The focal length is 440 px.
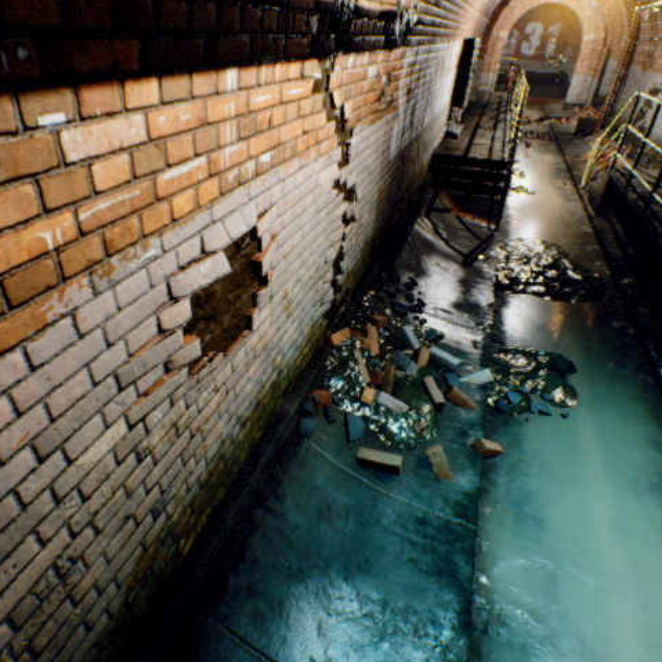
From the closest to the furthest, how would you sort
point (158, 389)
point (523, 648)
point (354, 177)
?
1. point (158, 389)
2. point (523, 648)
3. point (354, 177)

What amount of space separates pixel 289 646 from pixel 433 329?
3.10 metres

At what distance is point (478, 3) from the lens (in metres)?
8.76

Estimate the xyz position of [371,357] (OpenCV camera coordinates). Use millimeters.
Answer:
(348, 227, 3919)

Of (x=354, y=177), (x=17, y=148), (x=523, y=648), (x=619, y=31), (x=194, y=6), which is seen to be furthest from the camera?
(x=619, y=31)

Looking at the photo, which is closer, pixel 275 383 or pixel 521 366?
pixel 275 383

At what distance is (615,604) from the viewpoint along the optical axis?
9.39 feet

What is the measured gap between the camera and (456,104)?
9575mm

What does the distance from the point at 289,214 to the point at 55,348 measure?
5.19 ft

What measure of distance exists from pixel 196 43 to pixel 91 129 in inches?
20.0

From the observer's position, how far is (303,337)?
331 cm

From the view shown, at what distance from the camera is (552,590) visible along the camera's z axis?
115 inches

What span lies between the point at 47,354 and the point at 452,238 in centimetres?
677

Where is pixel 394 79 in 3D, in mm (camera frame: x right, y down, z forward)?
(591, -2358, 4083)

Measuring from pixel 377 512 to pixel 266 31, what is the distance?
2844 mm

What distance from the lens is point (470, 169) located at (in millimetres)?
8392

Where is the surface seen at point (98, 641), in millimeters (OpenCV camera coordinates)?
(-886, 1181, 1697)

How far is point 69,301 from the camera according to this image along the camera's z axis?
1168mm

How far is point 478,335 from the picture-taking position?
5.02 meters

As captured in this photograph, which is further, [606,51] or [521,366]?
[606,51]

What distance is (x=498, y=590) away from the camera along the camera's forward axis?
9.48 ft

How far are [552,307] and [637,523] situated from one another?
3.11 metres

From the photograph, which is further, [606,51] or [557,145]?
[606,51]
